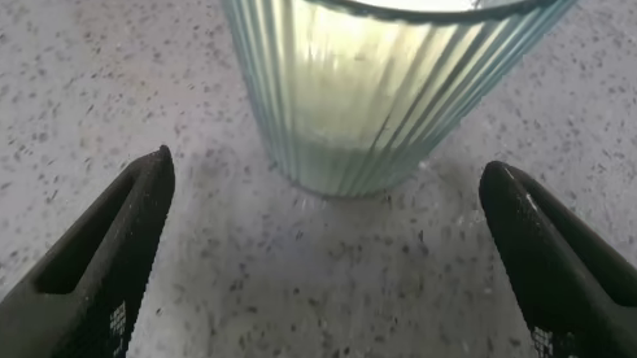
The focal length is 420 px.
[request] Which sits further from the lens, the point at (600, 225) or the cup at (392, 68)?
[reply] It would be the point at (600, 225).
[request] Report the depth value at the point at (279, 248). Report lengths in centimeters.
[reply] About 15.9 centimeters.
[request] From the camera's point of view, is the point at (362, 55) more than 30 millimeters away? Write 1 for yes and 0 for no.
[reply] 1
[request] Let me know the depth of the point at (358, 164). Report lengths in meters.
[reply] Estimated at 0.126 meters.
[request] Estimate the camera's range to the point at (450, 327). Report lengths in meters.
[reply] Its depth is about 0.154 meters.
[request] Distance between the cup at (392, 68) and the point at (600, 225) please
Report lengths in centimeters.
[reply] About 14.4 centimeters apart.
